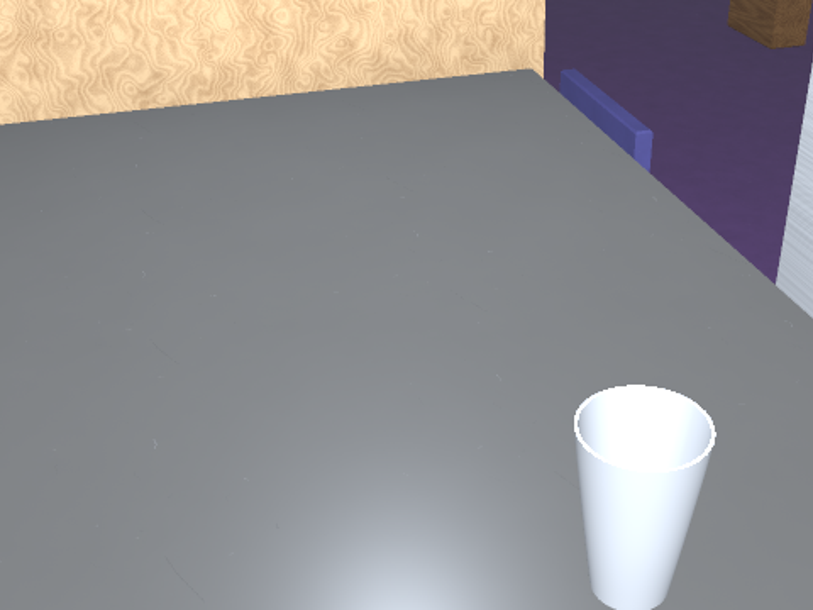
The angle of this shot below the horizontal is 31 deg.
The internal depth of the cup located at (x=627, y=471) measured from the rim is 7.5 cm.
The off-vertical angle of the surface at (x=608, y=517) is 7 deg.
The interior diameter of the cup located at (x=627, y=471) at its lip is 4.8 cm.
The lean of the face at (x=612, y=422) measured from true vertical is 6 deg.
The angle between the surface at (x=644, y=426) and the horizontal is 83 deg.
